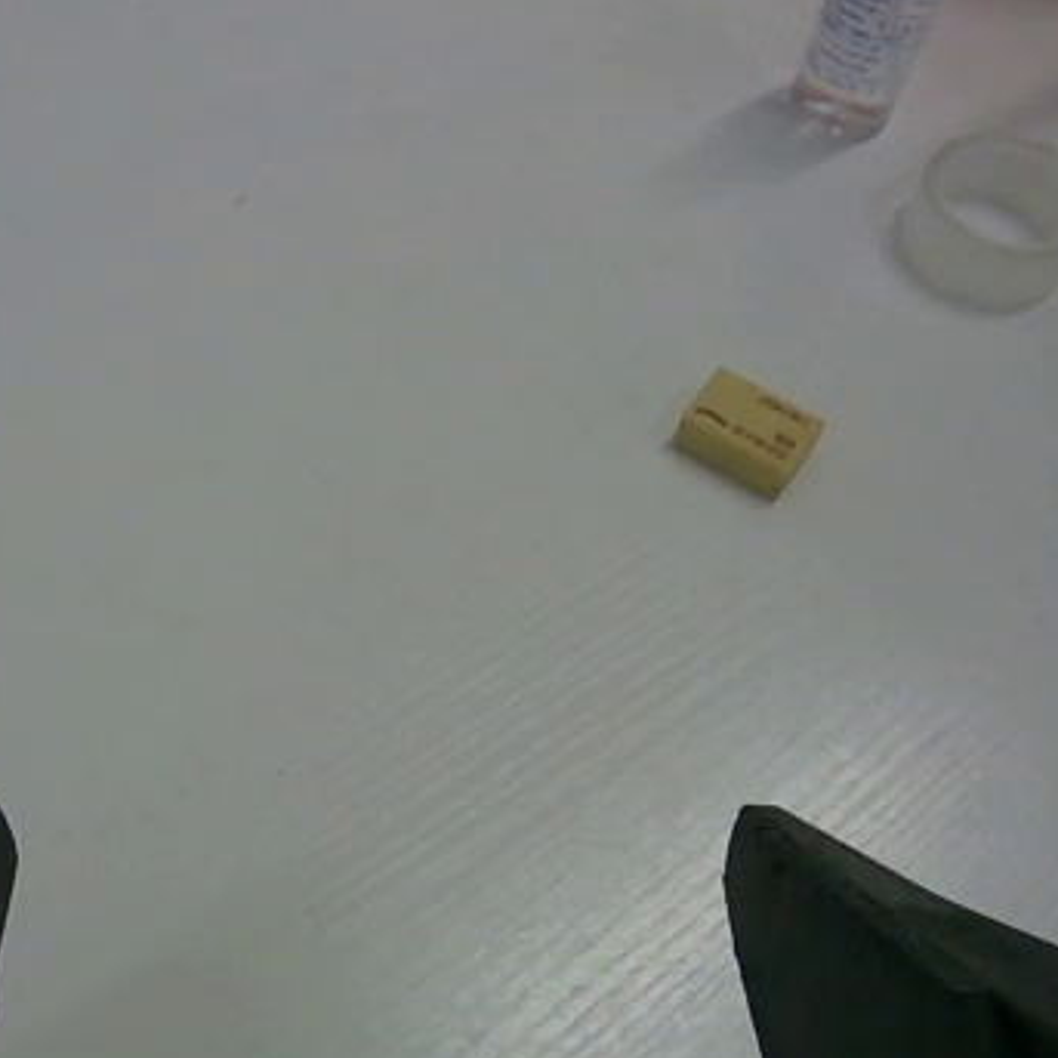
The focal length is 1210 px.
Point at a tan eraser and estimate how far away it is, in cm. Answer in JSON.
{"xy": [754, 436], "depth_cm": 30.8}
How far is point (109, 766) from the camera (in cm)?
27.8
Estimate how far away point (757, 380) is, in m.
0.330
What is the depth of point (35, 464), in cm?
31.3
